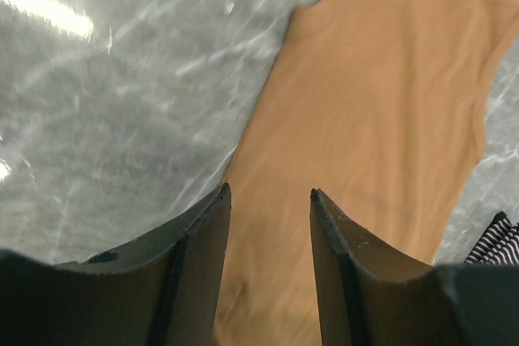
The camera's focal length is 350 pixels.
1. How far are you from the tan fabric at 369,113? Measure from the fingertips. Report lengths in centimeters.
Around 25.4 cm
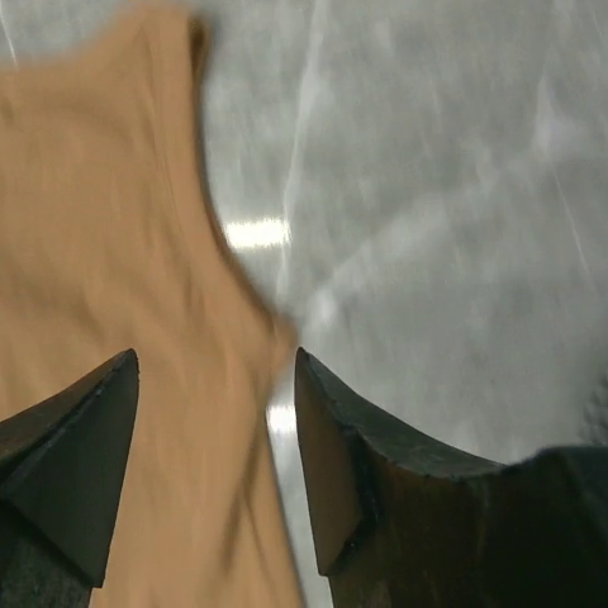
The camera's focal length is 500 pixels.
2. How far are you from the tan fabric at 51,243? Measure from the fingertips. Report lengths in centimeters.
Around 22.5 cm
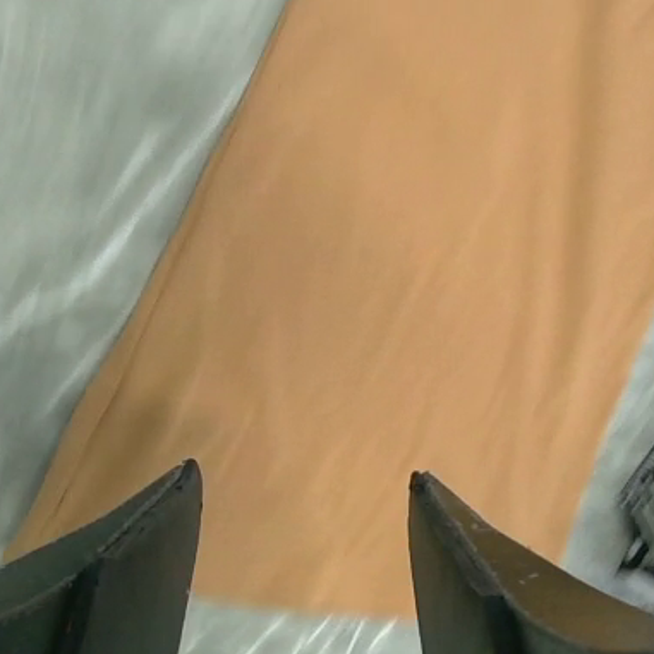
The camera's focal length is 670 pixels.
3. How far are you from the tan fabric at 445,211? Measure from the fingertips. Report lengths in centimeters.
Around 22.9 cm
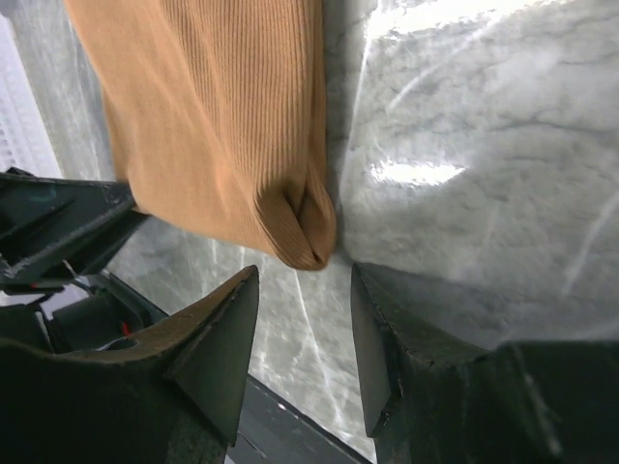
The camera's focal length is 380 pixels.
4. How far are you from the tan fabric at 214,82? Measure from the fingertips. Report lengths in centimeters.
Around 7.8 cm
